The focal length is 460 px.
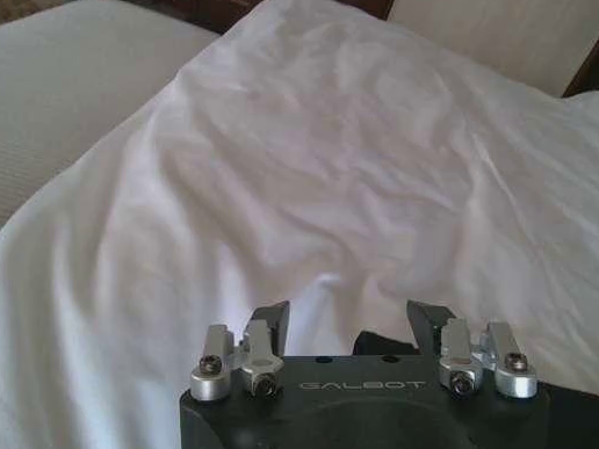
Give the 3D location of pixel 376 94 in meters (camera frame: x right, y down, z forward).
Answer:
(0.121, -0.204, 0.708)

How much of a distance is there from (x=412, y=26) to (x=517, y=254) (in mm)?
3179

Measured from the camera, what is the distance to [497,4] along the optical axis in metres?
3.077

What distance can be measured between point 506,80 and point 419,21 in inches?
85.99

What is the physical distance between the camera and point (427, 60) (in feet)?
3.416

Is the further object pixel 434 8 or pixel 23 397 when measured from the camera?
pixel 434 8

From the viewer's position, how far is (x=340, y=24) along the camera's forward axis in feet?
3.603

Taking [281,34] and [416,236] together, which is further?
[281,34]

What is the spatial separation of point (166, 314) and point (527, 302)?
287 millimetres

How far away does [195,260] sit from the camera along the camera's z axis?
0.273 meters

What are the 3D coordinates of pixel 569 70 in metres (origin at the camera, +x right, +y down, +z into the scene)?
(2.019, -1.156, 3.278)

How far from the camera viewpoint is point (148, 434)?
193 millimetres

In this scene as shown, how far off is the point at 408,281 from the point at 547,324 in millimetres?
121

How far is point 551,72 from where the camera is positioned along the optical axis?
10.818ft

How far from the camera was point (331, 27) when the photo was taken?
1044mm

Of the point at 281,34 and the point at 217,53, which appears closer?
the point at 217,53

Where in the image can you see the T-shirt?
(374,342)

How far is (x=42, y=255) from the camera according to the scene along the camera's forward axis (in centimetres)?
25.2
